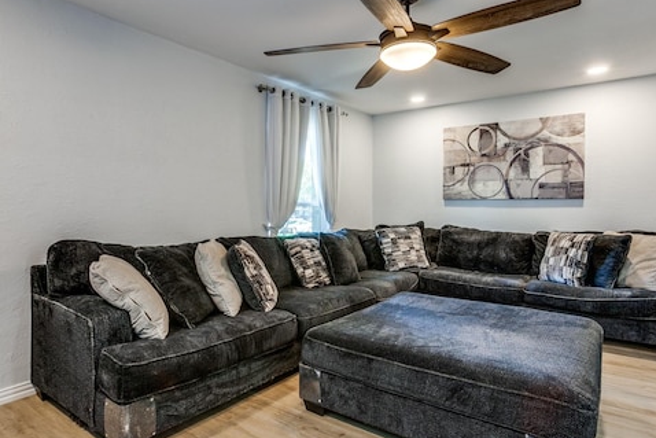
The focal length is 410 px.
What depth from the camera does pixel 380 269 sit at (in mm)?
4494

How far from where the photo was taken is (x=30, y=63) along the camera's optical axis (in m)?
2.42

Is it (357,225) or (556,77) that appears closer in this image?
(556,77)

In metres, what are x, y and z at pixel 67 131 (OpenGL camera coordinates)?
(-1.67, 0.56, -2.58)

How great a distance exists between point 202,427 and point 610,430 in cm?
212

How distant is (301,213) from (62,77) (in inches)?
103

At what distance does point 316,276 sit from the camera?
354 centimetres

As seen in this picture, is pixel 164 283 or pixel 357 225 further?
pixel 357 225

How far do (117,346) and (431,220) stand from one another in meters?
4.11

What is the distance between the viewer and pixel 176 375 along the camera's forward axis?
6.51 feet

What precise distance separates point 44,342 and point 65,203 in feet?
2.80

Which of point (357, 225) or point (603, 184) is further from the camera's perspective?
point (357, 225)

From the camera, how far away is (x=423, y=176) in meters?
5.34

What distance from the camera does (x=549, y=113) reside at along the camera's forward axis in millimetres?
4470

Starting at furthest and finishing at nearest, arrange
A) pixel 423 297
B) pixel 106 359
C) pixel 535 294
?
pixel 535 294 → pixel 423 297 → pixel 106 359

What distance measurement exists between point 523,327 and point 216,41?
2.92 meters

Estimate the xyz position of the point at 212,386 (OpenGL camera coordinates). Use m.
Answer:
(-0.62, -0.90, -2.18)

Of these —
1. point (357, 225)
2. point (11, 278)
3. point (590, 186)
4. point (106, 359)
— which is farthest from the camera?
point (357, 225)

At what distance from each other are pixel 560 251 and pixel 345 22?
2776 mm

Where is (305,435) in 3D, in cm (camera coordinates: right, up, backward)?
(-12, -110, -207)

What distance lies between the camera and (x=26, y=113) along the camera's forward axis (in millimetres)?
2402

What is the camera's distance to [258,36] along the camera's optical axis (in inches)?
120

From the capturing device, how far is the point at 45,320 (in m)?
2.23
